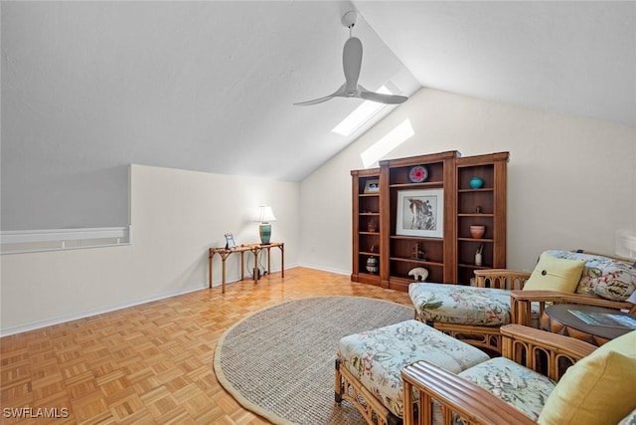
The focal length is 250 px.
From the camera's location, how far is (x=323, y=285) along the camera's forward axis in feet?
12.8

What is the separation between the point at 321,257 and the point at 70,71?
13.4 feet

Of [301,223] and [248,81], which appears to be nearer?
[248,81]

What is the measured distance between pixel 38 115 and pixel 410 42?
3366 millimetres

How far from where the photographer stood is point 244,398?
1.53 m

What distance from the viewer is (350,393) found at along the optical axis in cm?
149

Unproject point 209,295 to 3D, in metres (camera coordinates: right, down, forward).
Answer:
(-1.49, 1.13, 3.41)

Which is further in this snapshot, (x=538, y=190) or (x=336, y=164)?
(x=336, y=164)

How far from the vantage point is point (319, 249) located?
16.1 feet

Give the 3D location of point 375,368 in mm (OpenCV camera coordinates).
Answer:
(277, 756, 1206)

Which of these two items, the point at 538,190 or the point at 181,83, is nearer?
the point at 181,83

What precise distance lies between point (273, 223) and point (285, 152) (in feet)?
4.69

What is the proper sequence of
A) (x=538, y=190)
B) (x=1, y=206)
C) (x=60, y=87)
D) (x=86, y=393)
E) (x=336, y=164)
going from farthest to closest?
(x=336, y=164), (x=538, y=190), (x=1, y=206), (x=60, y=87), (x=86, y=393)

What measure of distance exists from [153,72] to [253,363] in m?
2.54

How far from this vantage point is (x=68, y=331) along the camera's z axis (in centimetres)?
238

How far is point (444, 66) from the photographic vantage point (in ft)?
8.81

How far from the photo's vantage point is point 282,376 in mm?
1742

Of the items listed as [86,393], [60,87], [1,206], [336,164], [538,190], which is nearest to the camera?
[86,393]

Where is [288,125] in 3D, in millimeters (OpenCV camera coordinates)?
(-405, -1196, 3441)

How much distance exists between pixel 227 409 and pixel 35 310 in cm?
246

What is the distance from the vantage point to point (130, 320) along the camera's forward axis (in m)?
2.61

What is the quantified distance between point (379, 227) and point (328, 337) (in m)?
2.19

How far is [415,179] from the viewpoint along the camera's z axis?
3.60 m
